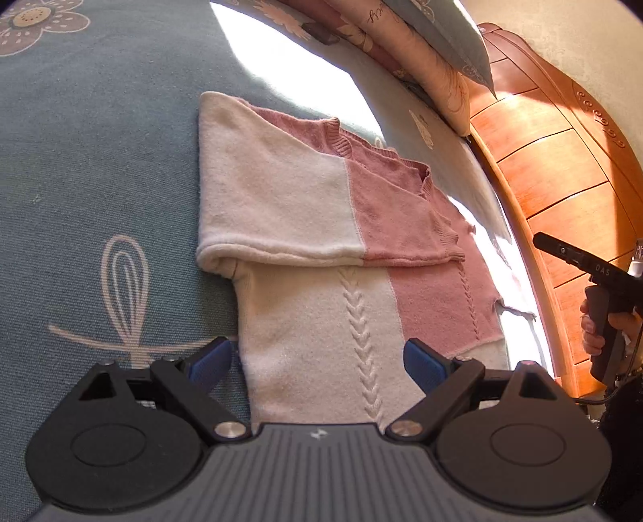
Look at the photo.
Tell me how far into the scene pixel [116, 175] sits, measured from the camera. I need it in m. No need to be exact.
Roughly 0.15 metres from the viewpoint.
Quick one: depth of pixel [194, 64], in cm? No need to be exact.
It's roughly 23 centimetres from the lens.
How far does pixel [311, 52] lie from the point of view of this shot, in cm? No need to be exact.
Maybe 42 centimetres.
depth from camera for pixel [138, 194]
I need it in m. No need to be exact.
It's about 0.15 metres away.
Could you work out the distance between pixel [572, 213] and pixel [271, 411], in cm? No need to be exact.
I'd say 108 centimetres.
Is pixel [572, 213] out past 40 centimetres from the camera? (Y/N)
Y
